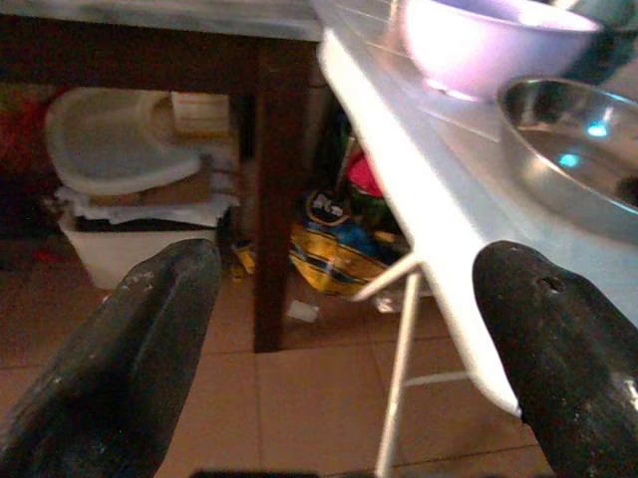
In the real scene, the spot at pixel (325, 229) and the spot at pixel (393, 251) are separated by 159 mm, point to point.
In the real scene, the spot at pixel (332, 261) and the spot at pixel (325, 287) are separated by 63 mm, point to point.
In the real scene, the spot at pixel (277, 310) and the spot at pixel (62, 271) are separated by 583 mm, point to point.
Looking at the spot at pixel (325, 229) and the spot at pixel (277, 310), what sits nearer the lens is the spot at pixel (277, 310).
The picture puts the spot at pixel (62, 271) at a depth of 980 mm.
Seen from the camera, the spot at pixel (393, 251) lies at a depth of 871 mm.
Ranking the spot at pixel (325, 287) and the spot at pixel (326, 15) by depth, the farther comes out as the spot at pixel (325, 287).
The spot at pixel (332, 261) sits 876 mm from the camera.
